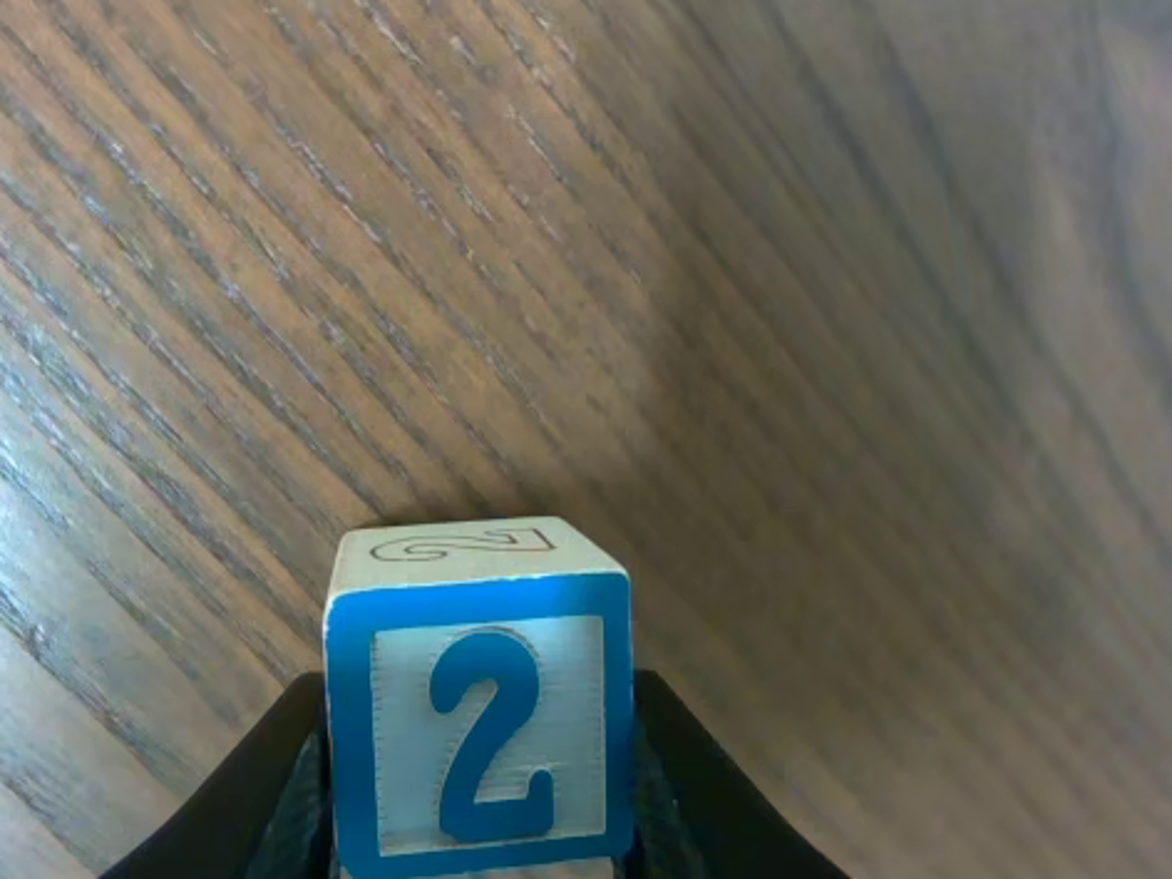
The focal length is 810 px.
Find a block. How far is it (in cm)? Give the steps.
Location: (480, 607)
Edge pixels: (328, 706), (630, 686)
Span in pixels = sqrt((630 - 328)^2 + (706 - 686)^2) = 303 px
True span ≈ 2.9 cm
Distance = focal length * true span / span in pixels = 810 * 2.9 / 303 = 7.8 cm
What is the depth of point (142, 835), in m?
0.10
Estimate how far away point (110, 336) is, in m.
0.10
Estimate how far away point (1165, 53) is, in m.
0.13
